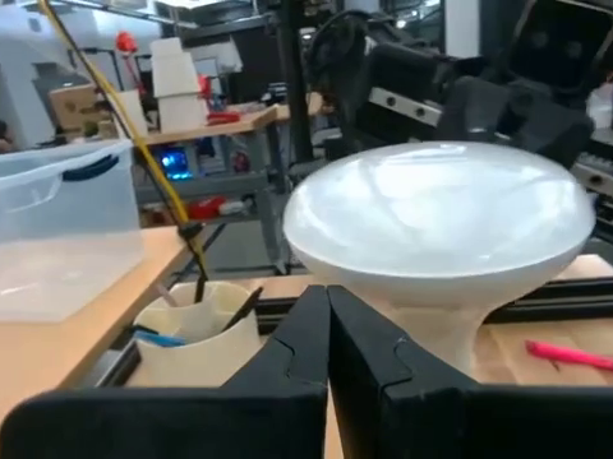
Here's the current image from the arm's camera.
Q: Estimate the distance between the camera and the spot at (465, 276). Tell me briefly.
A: The camera is 110 millimetres from the spot at (465, 276).
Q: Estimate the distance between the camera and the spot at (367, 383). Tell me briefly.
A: The camera is 71 millimetres from the spot at (367, 383).
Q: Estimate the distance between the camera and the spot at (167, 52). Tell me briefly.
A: The camera is 1919 millimetres from the spot at (167, 52).
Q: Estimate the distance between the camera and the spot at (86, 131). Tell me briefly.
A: The camera is 2175 millimetres from the spot at (86, 131).
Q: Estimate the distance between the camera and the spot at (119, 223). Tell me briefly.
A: The camera is 808 millimetres from the spot at (119, 223).
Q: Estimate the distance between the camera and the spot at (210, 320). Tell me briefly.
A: The camera is 479 millimetres from the spot at (210, 320).
